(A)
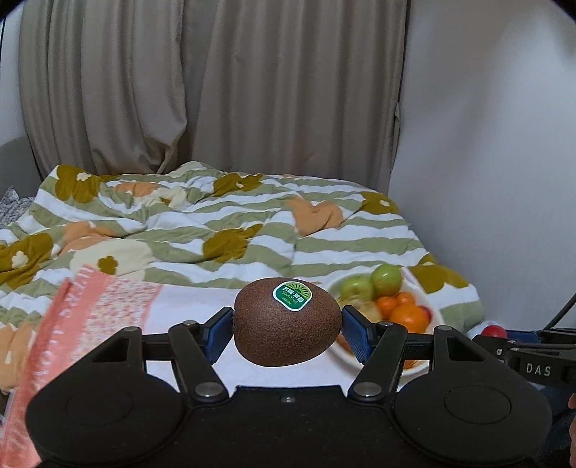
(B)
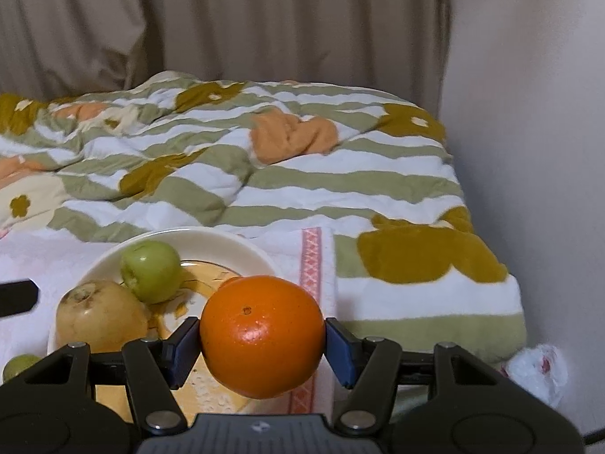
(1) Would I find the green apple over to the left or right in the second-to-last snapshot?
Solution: right
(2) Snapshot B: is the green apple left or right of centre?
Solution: left
